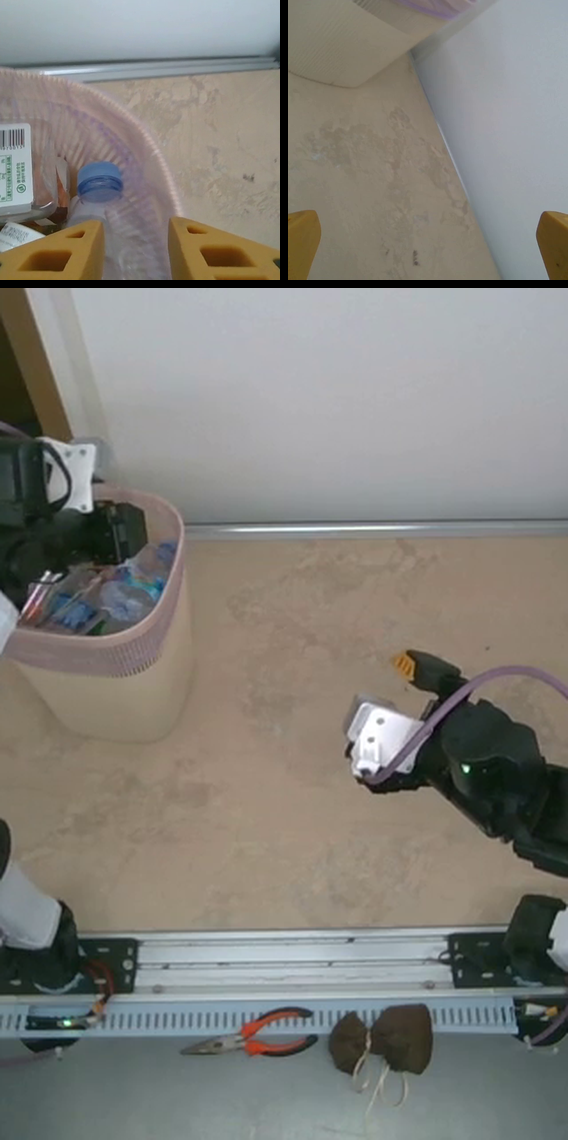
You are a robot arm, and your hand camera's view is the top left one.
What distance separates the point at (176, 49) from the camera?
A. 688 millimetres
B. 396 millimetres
A
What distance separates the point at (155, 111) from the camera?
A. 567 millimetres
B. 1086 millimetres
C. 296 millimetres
A
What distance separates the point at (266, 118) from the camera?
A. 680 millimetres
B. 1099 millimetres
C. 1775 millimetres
A
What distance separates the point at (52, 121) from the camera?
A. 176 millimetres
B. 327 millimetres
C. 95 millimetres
A
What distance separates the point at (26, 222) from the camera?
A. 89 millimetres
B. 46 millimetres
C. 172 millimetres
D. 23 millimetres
C
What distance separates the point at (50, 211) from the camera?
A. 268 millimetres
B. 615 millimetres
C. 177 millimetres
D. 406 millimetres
C
